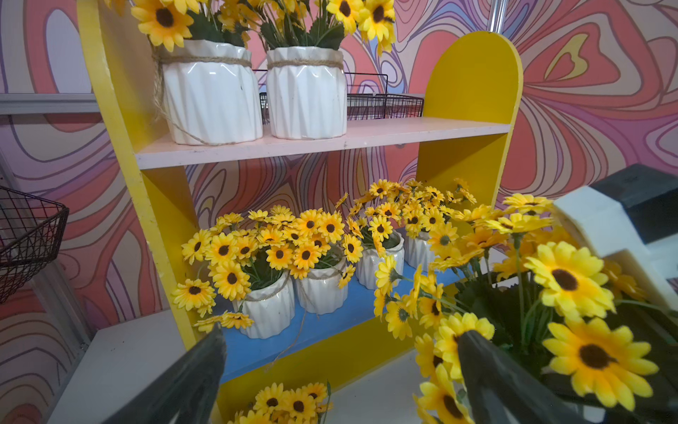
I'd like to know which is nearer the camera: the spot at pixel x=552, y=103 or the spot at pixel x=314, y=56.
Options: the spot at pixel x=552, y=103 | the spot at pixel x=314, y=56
the spot at pixel x=314, y=56
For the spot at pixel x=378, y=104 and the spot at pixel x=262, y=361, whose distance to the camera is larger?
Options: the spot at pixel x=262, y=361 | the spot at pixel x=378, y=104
the spot at pixel x=378, y=104
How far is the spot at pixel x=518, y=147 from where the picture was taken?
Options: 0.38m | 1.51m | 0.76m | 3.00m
0.76m
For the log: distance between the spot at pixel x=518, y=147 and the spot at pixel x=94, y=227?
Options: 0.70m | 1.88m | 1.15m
1.15m
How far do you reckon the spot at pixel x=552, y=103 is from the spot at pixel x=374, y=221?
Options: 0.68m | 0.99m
0.68m
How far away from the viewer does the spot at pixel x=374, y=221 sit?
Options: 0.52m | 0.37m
0.37m
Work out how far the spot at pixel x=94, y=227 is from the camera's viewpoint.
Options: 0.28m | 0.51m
0.51m
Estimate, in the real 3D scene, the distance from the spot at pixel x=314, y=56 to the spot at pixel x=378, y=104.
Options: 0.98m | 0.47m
0.47m
